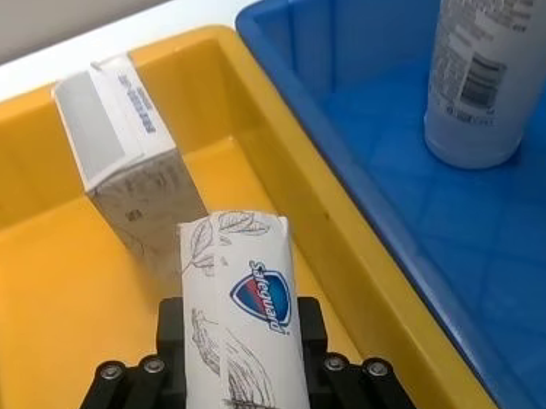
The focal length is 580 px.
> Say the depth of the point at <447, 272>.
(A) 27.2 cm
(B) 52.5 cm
A
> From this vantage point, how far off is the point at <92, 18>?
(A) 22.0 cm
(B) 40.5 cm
B
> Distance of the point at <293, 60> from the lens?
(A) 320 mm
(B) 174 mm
A
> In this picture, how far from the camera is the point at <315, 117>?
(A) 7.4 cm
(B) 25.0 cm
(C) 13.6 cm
B
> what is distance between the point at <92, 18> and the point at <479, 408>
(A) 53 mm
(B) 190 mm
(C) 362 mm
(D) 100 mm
C
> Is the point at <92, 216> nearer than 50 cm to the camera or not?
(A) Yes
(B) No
A
